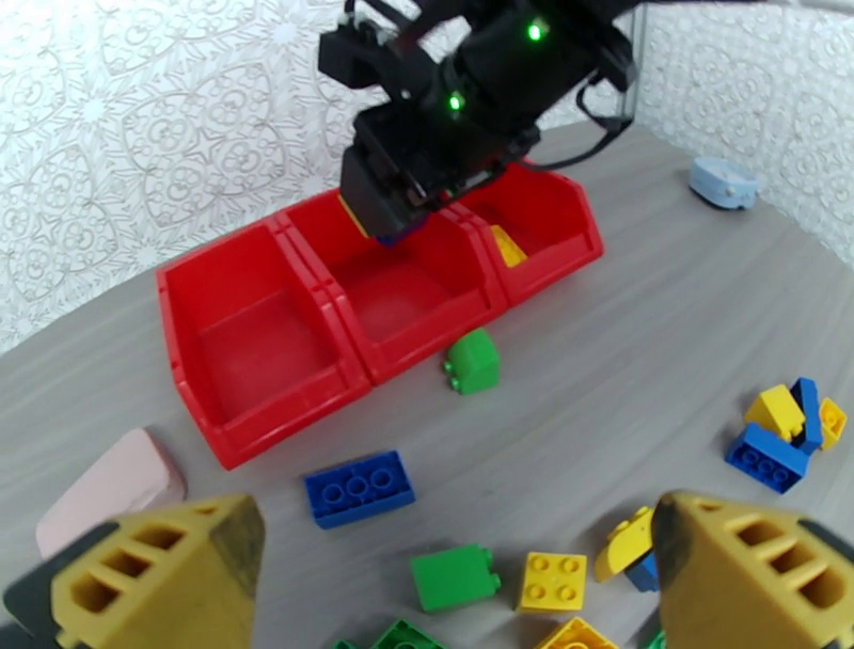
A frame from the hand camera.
What should the robot do to move the blue brick at <366, 488> to where the small green lego at <473, 366> is? Give the distances along the camera's left/right, up/down and forward/back. (in cm) Count right and down and forward as positive.
6.7, -6.9, 5.7

For reaching the pale pink case at <135, 476>, does the small green lego at <473, 366> go up or down in the picture?
down

Which sideways direction should the gripper take to stay clear of the pale pink case at <135, 476>?
right

